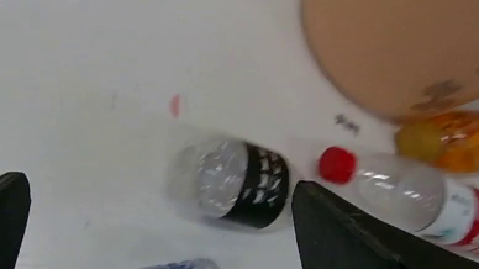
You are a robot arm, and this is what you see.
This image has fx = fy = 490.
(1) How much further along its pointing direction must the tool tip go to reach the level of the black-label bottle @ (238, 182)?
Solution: Estimated 111mm.
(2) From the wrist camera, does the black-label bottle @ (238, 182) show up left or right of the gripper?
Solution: Hmm, right.
